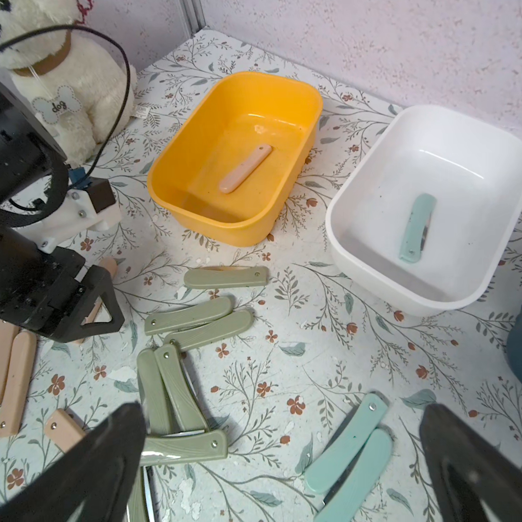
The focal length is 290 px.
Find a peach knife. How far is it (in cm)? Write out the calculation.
Pixel: (245, 168)
Edge pixels: (221, 192), (268, 144)
Size in the image = √((268 - 221)² + (192 - 144)²) = 67 px
True size ≈ 10.1 cm
Distance = focal length × true size / size in the image = 290 × 10.1 / 67 = 43.7 cm
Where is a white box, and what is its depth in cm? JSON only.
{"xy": [389, 289], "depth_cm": 27.7}
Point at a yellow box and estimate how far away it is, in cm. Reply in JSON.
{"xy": [235, 235], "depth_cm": 33.0}
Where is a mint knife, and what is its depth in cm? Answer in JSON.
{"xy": [417, 228], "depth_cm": 36.4}
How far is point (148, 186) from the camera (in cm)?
34.3
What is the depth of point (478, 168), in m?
0.39
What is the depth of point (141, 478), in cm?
26.4
